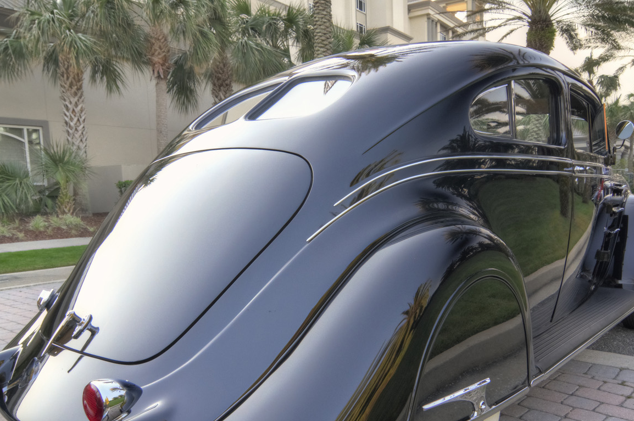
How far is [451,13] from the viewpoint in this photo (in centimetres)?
4642

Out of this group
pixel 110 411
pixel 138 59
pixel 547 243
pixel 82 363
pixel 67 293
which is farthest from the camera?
pixel 138 59

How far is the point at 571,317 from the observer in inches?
126

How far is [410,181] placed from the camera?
2.16 m

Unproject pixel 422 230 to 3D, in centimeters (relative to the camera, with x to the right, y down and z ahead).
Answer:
(38, 7, 196)

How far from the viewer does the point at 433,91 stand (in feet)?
7.87

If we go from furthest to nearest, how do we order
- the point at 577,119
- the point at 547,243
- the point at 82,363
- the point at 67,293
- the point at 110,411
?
the point at 577,119, the point at 547,243, the point at 67,293, the point at 82,363, the point at 110,411

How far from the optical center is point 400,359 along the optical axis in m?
1.69

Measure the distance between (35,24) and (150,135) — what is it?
6.07m

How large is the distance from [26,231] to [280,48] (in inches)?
319

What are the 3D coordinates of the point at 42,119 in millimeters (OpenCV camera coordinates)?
(-7285, -2355, 15067)

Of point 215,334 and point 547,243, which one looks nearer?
point 215,334

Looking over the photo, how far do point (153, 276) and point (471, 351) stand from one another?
119cm

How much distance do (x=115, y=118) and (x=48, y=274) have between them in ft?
34.3

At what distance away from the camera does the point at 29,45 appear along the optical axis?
39.2 feet

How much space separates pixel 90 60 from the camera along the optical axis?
42.0 feet

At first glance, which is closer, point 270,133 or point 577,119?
point 270,133

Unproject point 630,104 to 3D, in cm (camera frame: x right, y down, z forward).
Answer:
(2353, -790, 4119)

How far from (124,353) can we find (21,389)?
54 centimetres

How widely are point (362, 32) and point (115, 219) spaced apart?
19.6m

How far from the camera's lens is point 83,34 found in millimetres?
12667

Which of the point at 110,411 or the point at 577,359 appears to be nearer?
the point at 110,411

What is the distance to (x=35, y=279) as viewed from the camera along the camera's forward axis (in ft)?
23.9
